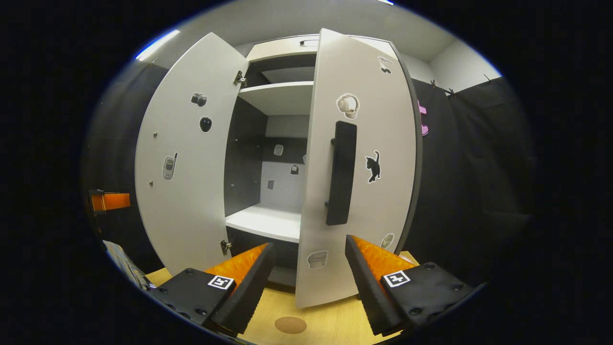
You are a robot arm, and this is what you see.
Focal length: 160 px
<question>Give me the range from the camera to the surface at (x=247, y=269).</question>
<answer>About 8.9 centimeters</answer>
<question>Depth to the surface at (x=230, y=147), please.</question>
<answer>About 41.6 centimeters</answer>
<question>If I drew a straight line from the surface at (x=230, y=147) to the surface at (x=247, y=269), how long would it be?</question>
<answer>About 41.8 centimeters</answer>
